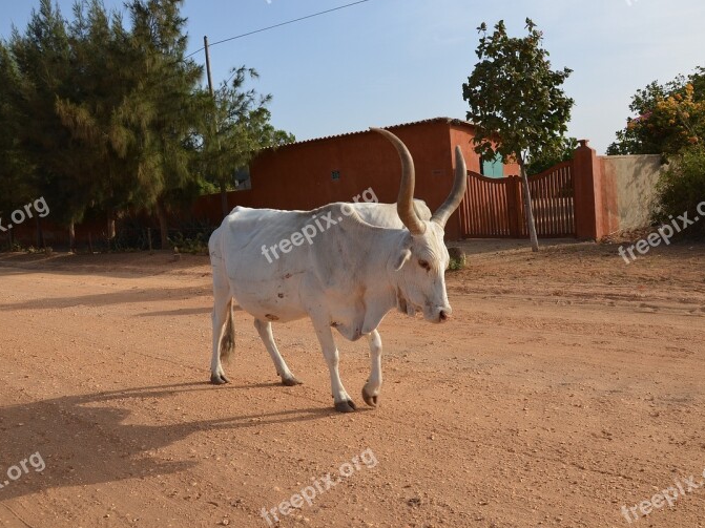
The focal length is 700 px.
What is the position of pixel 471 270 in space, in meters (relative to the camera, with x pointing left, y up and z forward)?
(-2.32, -0.12, 13.79)

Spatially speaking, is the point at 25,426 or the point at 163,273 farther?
the point at 163,273

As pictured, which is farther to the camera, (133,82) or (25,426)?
(133,82)

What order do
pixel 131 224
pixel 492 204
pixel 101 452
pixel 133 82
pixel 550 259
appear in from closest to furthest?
pixel 101 452 → pixel 550 259 → pixel 492 204 → pixel 133 82 → pixel 131 224

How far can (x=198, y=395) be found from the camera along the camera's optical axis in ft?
20.6

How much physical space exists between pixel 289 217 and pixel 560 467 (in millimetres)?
3101

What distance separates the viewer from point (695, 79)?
75.0ft

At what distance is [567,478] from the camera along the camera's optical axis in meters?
4.08

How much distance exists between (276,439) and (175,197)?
19.4m

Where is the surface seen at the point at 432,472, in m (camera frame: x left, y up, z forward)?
(-0.48, -1.27, 4.29)

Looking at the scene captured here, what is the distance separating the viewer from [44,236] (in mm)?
32680

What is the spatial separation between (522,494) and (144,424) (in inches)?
120

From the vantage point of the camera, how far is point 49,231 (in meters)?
32.3

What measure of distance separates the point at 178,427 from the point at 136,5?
19522 mm

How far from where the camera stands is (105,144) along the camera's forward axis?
21060 millimetres

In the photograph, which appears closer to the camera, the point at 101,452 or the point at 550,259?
the point at 101,452

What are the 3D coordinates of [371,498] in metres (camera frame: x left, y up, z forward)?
(-0.11, -1.33, 4.01)

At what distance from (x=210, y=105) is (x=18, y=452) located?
59.4ft

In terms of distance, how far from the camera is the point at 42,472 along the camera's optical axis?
4.72 metres

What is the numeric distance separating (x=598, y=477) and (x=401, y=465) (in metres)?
1.16

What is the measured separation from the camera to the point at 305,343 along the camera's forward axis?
329 inches

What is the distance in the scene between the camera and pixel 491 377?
6326 millimetres

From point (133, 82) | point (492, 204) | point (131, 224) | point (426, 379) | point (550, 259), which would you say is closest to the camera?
point (426, 379)
